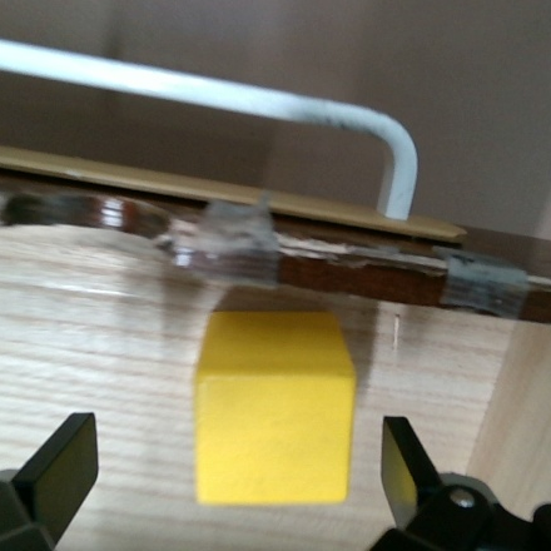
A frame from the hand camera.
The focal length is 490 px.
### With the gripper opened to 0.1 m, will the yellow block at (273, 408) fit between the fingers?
yes

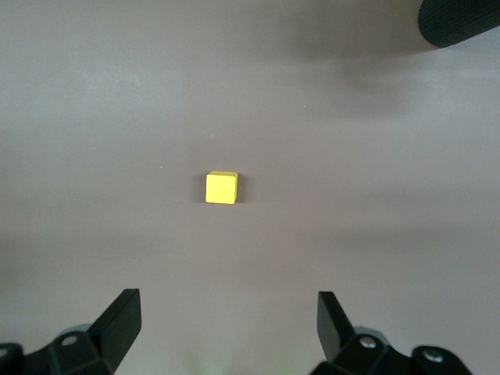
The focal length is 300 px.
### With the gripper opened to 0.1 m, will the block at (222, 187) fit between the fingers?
yes

